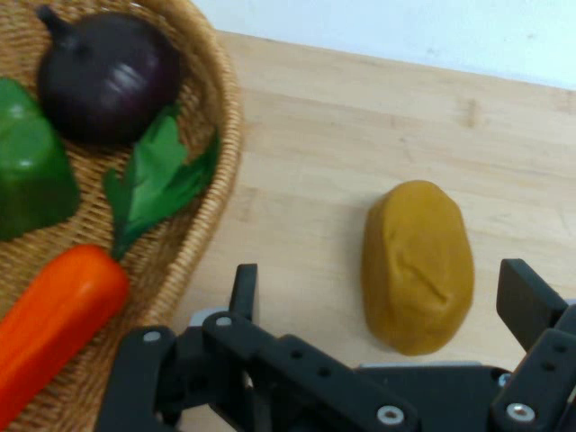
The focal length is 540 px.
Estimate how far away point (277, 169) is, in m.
0.358
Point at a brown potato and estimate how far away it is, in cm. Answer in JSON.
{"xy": [418, 266], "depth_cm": 27.6}
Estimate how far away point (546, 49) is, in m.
0.427
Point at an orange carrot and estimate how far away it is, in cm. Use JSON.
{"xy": [57, 316], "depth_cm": 26.8}
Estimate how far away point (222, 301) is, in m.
0.315
